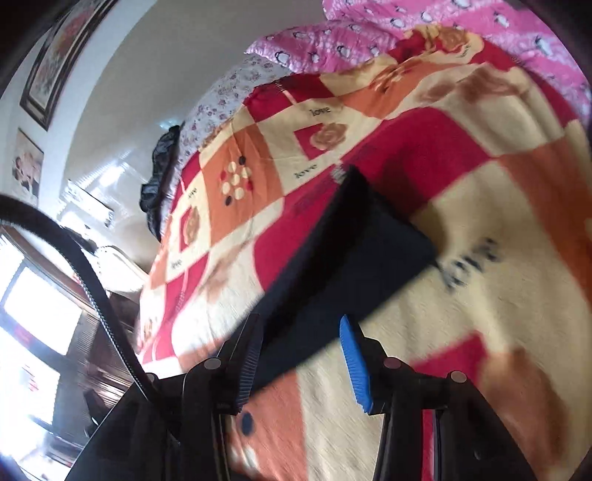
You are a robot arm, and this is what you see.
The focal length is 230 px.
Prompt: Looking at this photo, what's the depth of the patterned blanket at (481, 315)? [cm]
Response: 11.3

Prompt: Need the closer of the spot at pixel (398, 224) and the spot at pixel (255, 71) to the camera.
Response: spot at pixel (398, 224)

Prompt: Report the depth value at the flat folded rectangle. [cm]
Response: 19.3

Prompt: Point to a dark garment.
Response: (159, 178)

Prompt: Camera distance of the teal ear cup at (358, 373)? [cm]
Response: no teal ear cup visible

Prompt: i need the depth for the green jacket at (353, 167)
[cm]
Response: no green jacket in view

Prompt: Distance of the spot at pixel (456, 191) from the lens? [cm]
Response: 14.0

